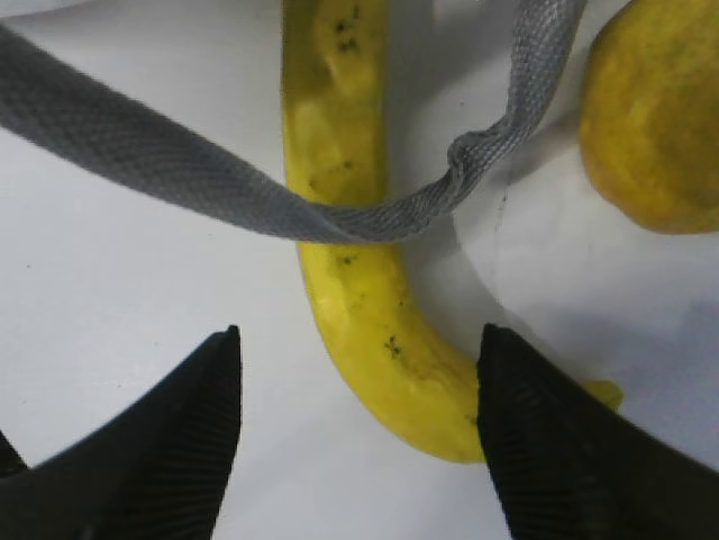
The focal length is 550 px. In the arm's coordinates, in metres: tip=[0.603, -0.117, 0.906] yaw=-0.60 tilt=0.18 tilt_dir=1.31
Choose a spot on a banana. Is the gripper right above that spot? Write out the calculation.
Banana: at (360, 287)
Going straight down, the gripper lands at: (363, 290)
Gap right in the image ~ -0.001 m
Gap up in the image ~ 0.001 m
Image right, in the arm's axes = (cos(yaw), sin(yaw)) = (cos(-0.60), sin(-0.60)) = (0.825, -0.565)
Image up, in the arm's axes = (-sin(yaw), cos(yaw)) = (0.565, 0.825)
Move = gap right * image right + gap up * image up = -0.001 * (0.825, -0.565) + 0.001 * (0.565, 0.825) = (0.000, 0.001) m
New position = tip + move = (0.603, -0.117) + (0.000, 0.001) = (0.603, -0.116) m
Length of the move = sqrt(0.000**2 + 0.001**2) = 0.001 m
Lined up (within 0.02 m)? 0.001 < 0.02, so yes
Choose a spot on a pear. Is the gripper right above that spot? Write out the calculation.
Pear: at (657, 125)
Going straight down, the gripper lands at: (363, 290)
Gap right in the image ~ 0.078 m
Gap up in the image ~ 0.050 m
Image right, in the arm's axes = (cos(yaw), sin(yaw)) = (cos(-0.60), sin(-0.60)) = (0.825, -0.565)
Image up, in the arm's axes = (-sin(yaw), cos(yaw)) = (0.565, 0.825)
Move = gap right * image right + gap up * image up = 0.078 * (0.825, -0.565) + 0.050 * (0.565, 0.825) = (0.093, -0.003) m
New position = tip + move = (0.603, -0.117) + (0.093, -0.003) = (0.696, -0.120) m
Length of the move = sqrt(0.093**2 + (-0.003)**2) = 0.093 m
Lined up (within 0.02 m)? 0.093 >= 0.02, so no
